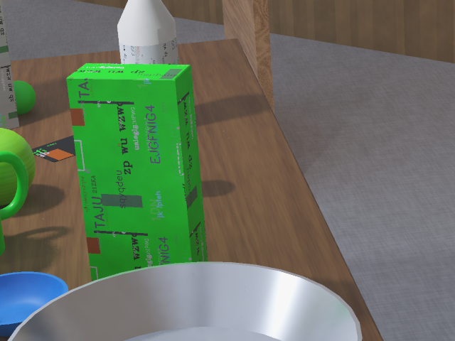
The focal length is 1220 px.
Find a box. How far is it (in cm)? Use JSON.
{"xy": [137, 165], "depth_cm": 95.5}
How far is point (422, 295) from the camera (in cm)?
223.2
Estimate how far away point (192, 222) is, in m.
0.970
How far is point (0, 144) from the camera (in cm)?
114.2
